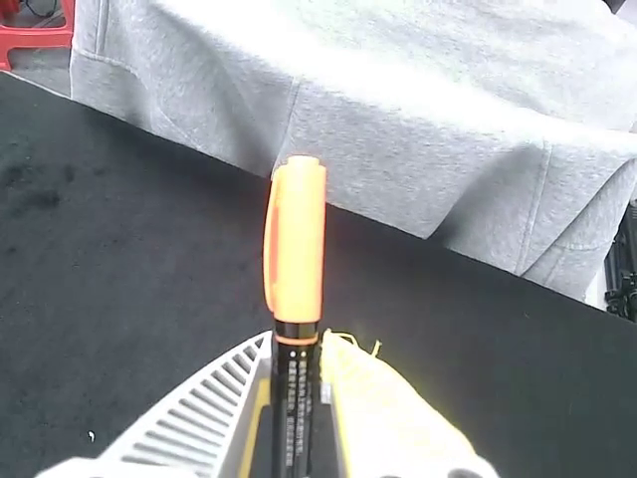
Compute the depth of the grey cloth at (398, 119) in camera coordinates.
35.1 centimeters
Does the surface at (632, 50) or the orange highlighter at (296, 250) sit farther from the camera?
The surface at (632, 50)
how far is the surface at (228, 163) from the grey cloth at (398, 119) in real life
16.9 centimeters
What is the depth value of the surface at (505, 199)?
40.4 centimeters
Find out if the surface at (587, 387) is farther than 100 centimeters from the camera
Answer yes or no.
No
